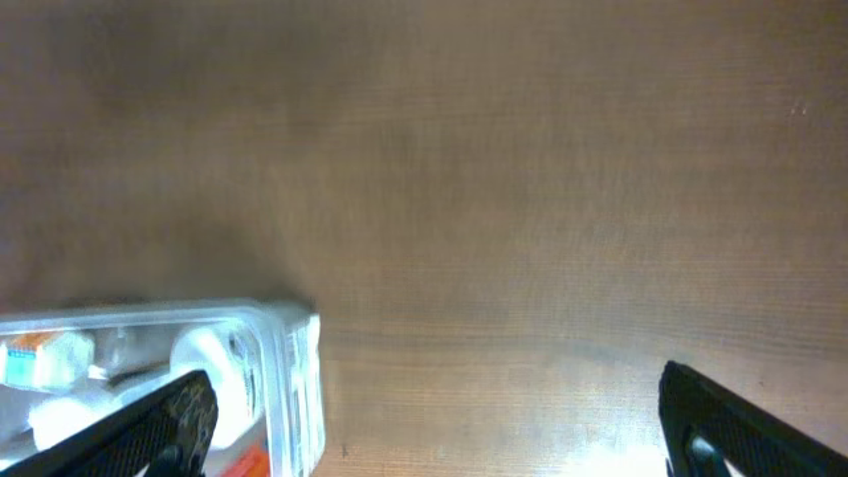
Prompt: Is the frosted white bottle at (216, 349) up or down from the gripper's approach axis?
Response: down

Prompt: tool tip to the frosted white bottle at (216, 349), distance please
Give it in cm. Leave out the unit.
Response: 15.8

